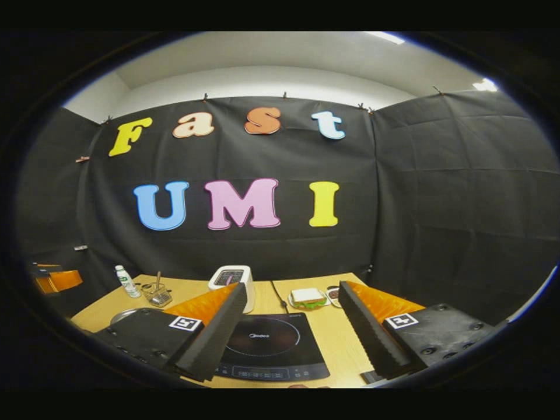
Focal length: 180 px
The depth of the surface at (x=338, y=164) is 87 cm.
Subtracting the depth of the surface at (x=202, y=333) from that of the surface at (x=305, y=247) gives 81 cm.
The scene depth at the surface at (x=300, y=264) is 87 cm.
The estimated distance from the surface at (x=305, y=247) to the surface at (x=338, y=164) is 52 cm.
In camera coordinates, the surface at (x=231, y=249) has a depth of 81 cm.
The straight-line distance between the surface at (x=300, y=264) and the surface at (x=196, y=175) is 73 cm.
